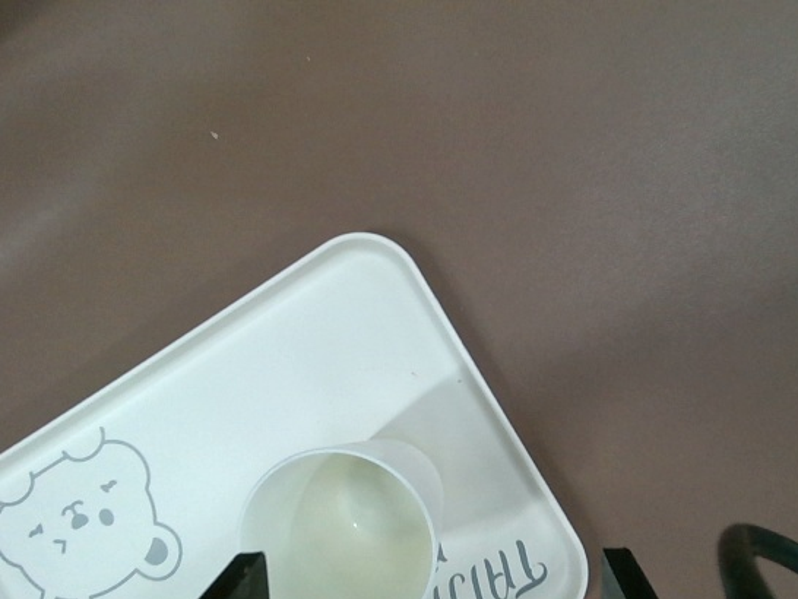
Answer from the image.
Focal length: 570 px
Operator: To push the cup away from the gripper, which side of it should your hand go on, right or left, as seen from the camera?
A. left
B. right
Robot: B
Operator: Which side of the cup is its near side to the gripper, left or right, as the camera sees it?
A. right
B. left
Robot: A
